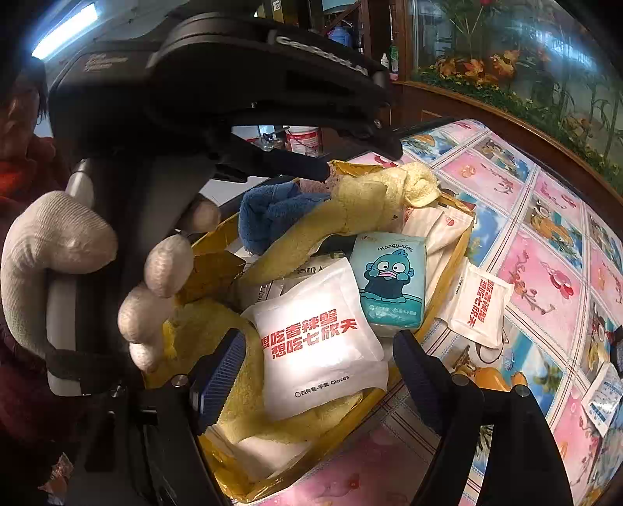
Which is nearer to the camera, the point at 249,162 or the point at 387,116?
the point at 249,162

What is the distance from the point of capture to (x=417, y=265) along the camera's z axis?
5.95 inches

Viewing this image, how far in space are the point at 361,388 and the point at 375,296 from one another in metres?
0.057

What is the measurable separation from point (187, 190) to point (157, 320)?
0.170ft

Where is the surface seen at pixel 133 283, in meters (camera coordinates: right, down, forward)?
(-0.068, 0.006, 0.069)

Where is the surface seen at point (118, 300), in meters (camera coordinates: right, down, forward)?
(-0.074, 0.012, 0.066)

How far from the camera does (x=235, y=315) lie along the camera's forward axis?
0.506 ft

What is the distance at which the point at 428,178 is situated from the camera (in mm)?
203

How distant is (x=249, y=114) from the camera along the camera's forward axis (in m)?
0.076

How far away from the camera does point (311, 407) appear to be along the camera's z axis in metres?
0.116

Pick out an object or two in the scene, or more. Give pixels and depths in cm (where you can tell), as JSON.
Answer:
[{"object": "desk", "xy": [545, 273]}, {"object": "teal cartoon tissue pack", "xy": [389, 284], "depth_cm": 14.7}, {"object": "white glove packet", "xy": [315, 343], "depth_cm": 12.4}]

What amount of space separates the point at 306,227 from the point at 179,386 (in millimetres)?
128

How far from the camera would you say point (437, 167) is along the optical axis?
320 millimetres

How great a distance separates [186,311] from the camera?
0.469 ft

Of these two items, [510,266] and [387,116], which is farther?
[387,116]

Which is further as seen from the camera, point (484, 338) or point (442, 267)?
point (442, 267)

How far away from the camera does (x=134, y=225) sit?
2.59 inches

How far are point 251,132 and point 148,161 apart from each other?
3.073m
